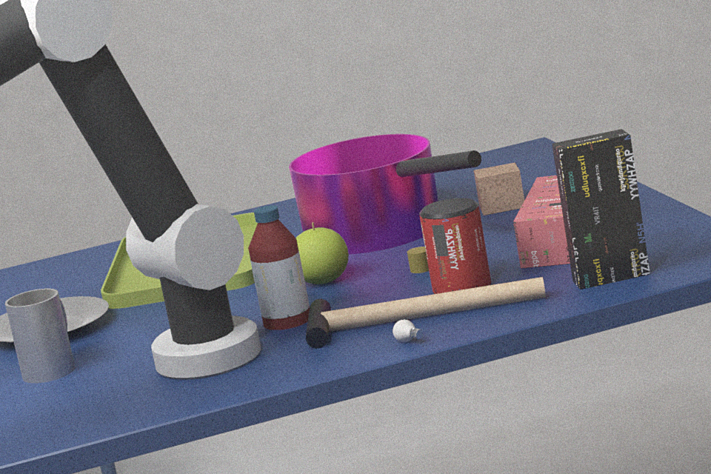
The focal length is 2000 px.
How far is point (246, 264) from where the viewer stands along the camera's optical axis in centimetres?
276.6

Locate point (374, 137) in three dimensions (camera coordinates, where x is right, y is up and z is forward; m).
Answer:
(0.027, 0.143, 2.882)

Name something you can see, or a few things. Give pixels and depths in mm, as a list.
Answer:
- can (455, 245): 2447 mm
- cylinder (418, 260): 2595 mm

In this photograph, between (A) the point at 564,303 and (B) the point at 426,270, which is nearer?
(A) the point at 564,303

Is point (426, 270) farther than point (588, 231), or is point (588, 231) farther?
point (426, 270)

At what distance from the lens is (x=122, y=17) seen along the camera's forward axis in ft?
17.475

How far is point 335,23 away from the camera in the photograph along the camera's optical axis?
5.240m

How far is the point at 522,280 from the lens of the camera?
2.413 m

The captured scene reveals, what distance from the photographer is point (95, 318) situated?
2.600 meters

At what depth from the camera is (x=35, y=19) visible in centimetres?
215.5

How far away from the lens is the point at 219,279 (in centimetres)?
234.2

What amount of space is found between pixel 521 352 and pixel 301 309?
0.989 ft

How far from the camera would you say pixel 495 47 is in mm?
5193

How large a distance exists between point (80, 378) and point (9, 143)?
3.143 meters

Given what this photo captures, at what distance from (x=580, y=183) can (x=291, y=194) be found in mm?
3047

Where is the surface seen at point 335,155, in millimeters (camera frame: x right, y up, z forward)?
(-29, 118, 2883)

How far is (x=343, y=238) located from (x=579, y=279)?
0.429m

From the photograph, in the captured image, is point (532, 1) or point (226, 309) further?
point (532, 1)
